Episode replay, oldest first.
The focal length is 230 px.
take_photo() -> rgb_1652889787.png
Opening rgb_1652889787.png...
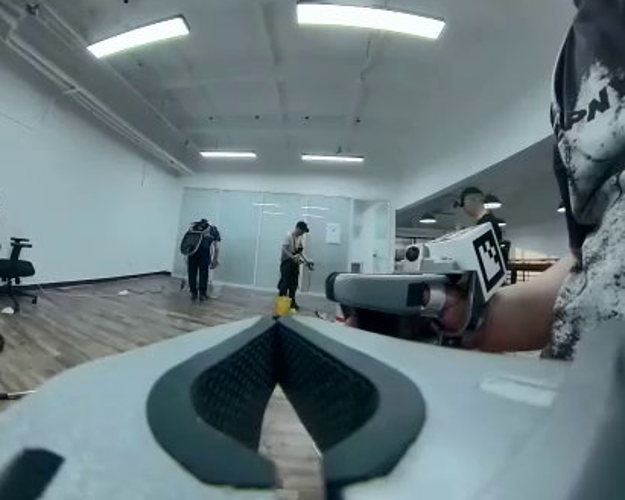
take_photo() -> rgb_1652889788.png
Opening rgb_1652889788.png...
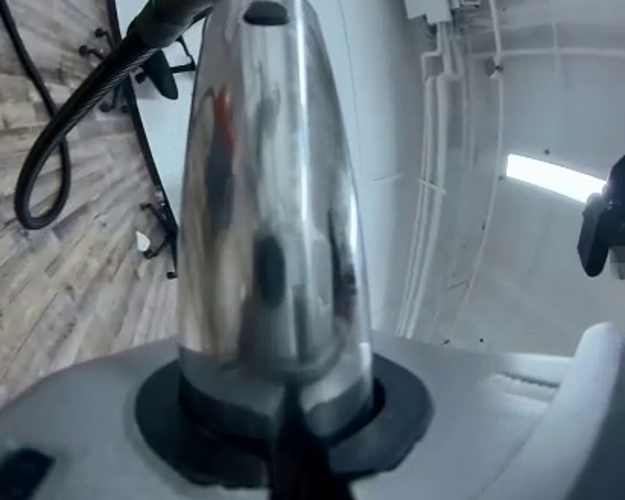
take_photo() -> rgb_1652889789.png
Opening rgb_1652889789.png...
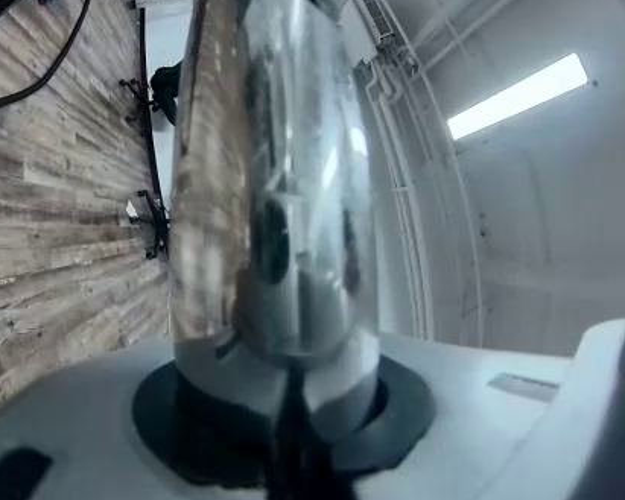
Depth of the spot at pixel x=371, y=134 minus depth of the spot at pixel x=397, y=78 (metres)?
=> approx. 0.50 meters
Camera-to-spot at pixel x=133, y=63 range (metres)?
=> approx. 1.51 meters
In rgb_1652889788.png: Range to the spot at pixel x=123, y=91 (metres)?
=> approx. 1.10 meters
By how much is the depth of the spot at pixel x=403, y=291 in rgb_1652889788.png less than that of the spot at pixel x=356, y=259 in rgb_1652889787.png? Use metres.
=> 1.68 meters
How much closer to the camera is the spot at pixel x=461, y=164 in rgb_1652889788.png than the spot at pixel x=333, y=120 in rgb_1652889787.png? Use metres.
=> 1.98 meters
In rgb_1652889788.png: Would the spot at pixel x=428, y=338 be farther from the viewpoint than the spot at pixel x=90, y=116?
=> yes
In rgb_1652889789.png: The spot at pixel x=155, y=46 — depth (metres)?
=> approx. 1.84 meters
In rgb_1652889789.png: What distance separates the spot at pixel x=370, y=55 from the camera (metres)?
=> approx. 2.29 meters
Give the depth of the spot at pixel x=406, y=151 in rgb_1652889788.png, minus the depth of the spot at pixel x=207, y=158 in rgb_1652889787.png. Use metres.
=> -2.89 meters
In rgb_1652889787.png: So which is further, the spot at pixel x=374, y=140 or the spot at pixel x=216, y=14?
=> the spot at pixel x=374, y=140
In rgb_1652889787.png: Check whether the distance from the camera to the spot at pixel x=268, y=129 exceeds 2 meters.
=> yes
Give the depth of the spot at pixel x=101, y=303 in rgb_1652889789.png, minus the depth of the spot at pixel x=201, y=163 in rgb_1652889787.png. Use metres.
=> -4.36 meters
